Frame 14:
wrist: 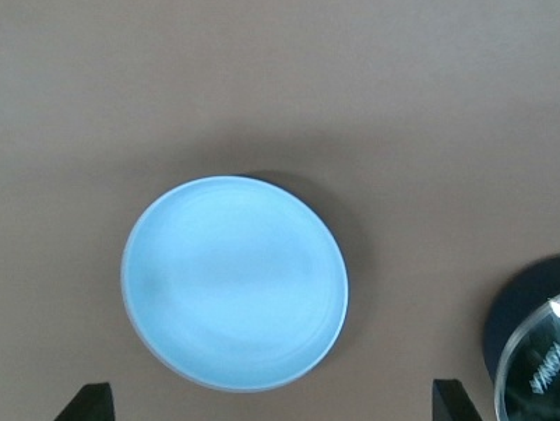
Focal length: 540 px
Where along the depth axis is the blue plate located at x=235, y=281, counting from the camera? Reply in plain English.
I'd estimate 49.6 centimetres.
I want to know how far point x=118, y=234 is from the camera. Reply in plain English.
The camera is 50.8 centimetres from point x=118, y=234.
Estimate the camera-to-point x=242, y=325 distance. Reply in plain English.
50.4 centimetres, roughly.
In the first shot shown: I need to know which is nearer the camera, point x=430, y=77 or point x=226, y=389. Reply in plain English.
Point x=430, y=77 is nearer the lens.
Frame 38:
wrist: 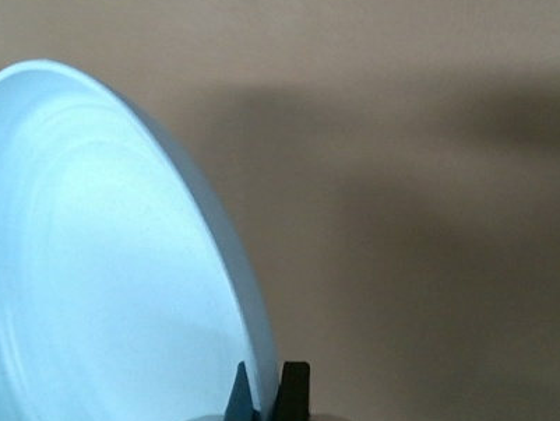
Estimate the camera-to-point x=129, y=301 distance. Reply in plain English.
The camera is 21.1 centimetres from point x=129, y=301.
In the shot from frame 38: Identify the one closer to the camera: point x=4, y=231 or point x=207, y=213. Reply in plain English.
point x=207, y=213
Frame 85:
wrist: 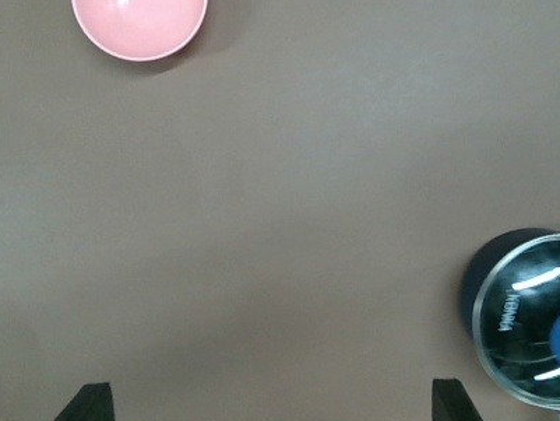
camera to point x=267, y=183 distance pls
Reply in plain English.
I'd estimate 59.2 centimetres.
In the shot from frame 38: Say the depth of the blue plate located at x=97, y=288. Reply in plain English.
22.0 centimetres, roughly.
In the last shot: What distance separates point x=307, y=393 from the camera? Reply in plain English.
Roughly 61.2 centimetres.
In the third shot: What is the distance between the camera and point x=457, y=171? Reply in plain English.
Roughly 57.6 centimetres.
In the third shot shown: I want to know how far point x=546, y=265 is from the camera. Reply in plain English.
About 49.5 centimetres from the camera.
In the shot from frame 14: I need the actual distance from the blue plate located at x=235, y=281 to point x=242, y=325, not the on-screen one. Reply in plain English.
Close to 4.2 centimetres.
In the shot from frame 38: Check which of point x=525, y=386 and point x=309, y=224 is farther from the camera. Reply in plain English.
Point x=309, y=224 is deeper.
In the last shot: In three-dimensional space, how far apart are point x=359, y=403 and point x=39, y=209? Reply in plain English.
Close to 41.8 centimetres.
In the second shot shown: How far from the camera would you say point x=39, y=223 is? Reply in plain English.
Depth: 22.5 centimetres.
